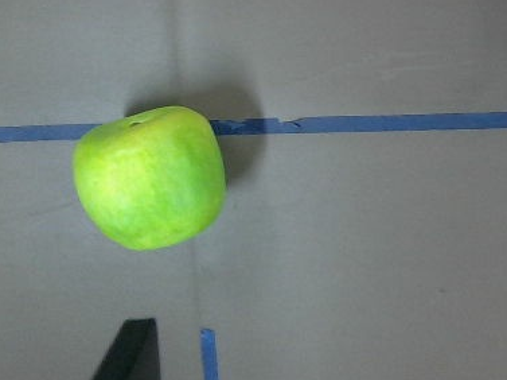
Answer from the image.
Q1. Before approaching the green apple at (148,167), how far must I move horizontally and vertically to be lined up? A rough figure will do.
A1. left: 9 cm / up: 1 cm

